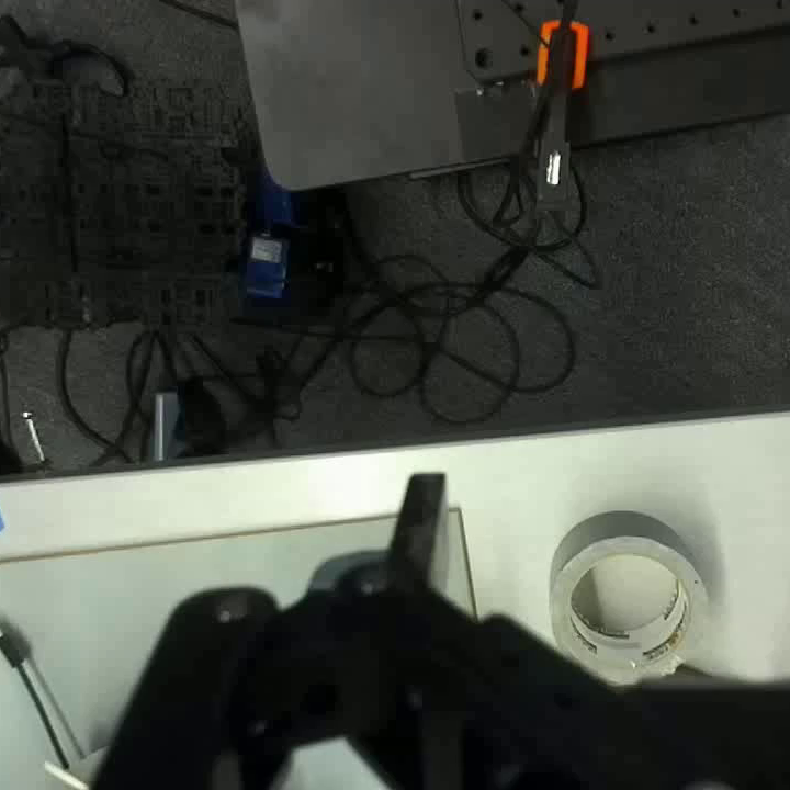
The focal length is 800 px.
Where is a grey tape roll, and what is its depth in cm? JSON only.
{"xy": [625, 656], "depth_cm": 54.5}
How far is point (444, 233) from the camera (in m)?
1.327
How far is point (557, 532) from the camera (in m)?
0.577
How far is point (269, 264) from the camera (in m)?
1.163
